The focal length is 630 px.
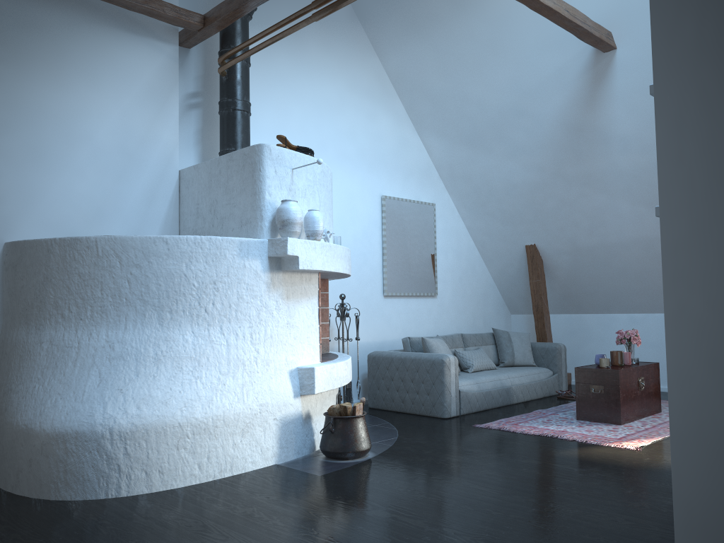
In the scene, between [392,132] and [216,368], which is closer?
[216,368]

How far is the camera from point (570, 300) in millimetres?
8393

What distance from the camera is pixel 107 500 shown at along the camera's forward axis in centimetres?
362

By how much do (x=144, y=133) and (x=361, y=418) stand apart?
2.94 meters

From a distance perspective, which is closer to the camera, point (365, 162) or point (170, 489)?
point (170, 489)

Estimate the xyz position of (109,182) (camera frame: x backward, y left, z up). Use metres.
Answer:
(-5.00, 2.02, 0.71)

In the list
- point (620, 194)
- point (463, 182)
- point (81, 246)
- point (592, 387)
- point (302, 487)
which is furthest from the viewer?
point (463, 182)

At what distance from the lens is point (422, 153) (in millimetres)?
8012

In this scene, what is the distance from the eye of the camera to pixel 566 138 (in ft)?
22.5

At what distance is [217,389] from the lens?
412 centimetres

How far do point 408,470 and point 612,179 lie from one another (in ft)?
14.2

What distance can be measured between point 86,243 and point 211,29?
2313 mm

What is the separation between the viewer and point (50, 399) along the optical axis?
150 inches

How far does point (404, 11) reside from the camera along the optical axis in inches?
273

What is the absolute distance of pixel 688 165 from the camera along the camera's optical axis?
943mm

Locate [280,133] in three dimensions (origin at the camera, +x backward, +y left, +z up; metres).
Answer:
(-6.45, 0.84, 1.42)

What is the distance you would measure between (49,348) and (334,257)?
2.11 meters

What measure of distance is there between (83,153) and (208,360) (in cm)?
202

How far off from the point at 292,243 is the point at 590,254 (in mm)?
4609

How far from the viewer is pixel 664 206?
3.35 feet

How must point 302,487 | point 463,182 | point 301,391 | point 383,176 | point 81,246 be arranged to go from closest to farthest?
point 302,487 < point 81,246 < point 301,391 < point 383,176 < point 463,182

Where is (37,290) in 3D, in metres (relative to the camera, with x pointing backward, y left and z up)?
(-4.24, 2.19, -0.13)
